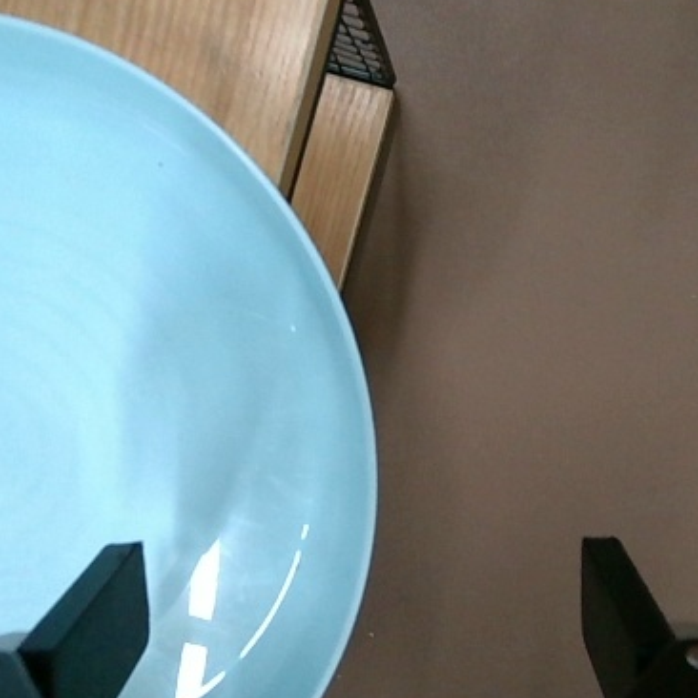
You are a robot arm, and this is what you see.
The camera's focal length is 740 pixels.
To reach the plate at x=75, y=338, the hand has to go left.
